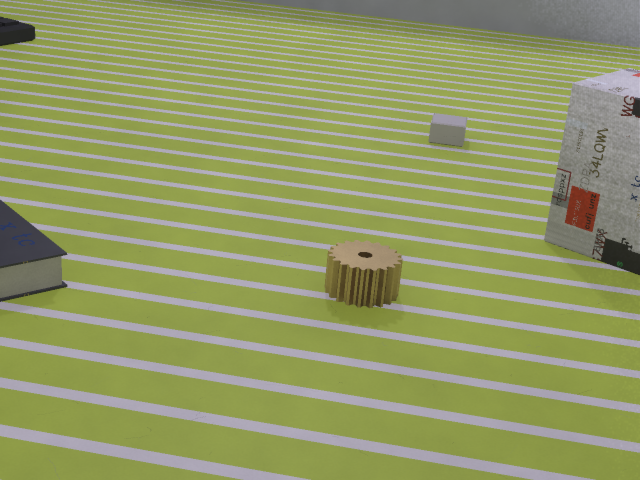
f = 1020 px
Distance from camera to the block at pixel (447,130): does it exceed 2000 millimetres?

no

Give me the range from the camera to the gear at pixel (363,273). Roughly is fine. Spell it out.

four hundred sixty millimetres

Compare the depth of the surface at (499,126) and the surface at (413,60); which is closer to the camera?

the surface at (499,126)

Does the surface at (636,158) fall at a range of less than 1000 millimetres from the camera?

yes

